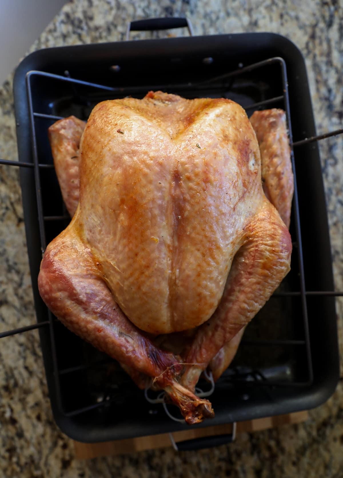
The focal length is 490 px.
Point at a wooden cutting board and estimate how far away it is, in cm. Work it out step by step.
Location: (179, 437)
Opposite edges: (75, 453), (307, 416)
Size in pixels = √((307 - 75)² + (453 - 416)²) = 235 px
Actual size ≈ 27.4 cm
Distance from the camera = focal length · actual size / size in pixels = 490 · 27.4 / 235 = 57.1 cm
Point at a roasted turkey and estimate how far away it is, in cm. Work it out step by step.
Location: (169, 233)
Opposite edges: (148, 383), (184, 99)
Size in pixels = √((184 - 148)² + (383 - 99)²) = 286 px
Actual size ≈ 26.9 cm
Distance from the camera = focal length · actual size / size in pixels = 490 · 26.9 / 286 = 46.1 cm
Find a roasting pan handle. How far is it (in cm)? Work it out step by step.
Location: (159, 24)
Opposite edges: (127, 26), (191, 23)
Size in pixels = √((191 - 127)² + (26 - 23)²) = 64 px
Actual size ≈ 7.2 cm
Distance from the camera = focal length · actual size / size in pixels = 490 · 7.2 / 64 = 55.1 cm
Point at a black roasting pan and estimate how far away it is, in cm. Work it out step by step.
Location: (285, 319)
Opposite edges: (144, 25), (225, 440)
Size in pixels = √((225 - 144)² + (440 - 25)²) = 423 px
Actual size ≈ 47.3 cm
Distance from the camera = focal length · actual size / size in pixels = 490 · 47.3 / 423 = 54.8 cm
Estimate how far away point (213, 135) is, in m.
0.46
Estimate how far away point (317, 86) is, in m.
0.60
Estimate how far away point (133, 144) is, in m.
0.45
